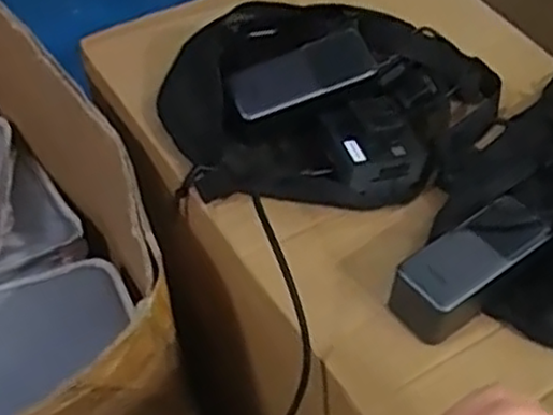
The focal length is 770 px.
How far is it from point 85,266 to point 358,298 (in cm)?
40.6

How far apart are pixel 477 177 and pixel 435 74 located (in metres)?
0.12

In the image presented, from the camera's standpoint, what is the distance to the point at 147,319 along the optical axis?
23.12 inches

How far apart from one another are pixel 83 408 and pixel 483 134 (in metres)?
0.43

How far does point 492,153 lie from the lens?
0.68m

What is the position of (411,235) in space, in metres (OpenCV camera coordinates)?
(0.116, 0.024, 0.649)

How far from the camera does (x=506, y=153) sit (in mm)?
675

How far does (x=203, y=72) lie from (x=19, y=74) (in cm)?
42.8

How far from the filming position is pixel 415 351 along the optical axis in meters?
0.57

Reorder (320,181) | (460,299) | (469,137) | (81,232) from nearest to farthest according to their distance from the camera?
1. (460,299)
2. (320,181)
3. (469,137)
4. (81,232)

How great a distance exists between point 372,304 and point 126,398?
8.21 inches

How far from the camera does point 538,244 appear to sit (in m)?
0.59

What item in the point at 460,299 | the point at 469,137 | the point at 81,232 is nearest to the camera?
the point at 460,299

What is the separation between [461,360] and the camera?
561mm

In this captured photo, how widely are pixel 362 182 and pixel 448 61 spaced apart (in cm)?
17.2

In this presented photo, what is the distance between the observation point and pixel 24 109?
3.476 feet

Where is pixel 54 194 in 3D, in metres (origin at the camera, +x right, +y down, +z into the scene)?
(-0.283, -0.016, 1.004)

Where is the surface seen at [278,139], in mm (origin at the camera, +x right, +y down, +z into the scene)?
(3, -60, 695)

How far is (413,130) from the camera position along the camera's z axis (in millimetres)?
685

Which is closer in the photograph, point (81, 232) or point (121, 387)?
point (121, 387)

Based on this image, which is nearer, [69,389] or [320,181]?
[69,389]

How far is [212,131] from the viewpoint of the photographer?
2.245ft

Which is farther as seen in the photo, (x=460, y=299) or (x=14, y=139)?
(x=14, y=139)
